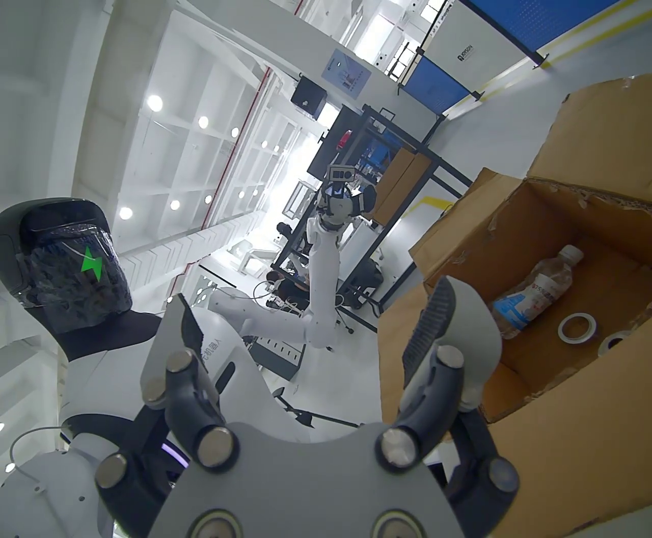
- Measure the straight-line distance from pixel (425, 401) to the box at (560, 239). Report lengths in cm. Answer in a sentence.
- The distance of pixel (425, 401) from the box at (560, 239) is about 51.6 centimeters.
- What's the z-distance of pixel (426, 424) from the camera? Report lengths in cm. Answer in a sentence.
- The depth of pixel (426, 424) is 6.1 centimeters.
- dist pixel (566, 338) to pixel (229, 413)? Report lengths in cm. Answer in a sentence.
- As the crow flies, pixel (566, 338) to pixel (229, 413) is 53.6 centimeters.
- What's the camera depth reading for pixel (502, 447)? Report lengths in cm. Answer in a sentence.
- From where the picture was taken, pixel (502, 447) is about 17.9 centimeters away.
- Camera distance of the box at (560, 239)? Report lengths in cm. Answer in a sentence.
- Judging by eye, the box at (560, 239) is 38.3 centimeters from the camera.
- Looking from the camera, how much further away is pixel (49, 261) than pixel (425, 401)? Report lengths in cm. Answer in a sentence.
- Along the optical axis, pixel (49, 261) lies beyond pixel (425, 401) by 27.2 centimeters.
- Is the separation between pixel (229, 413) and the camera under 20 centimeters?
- no
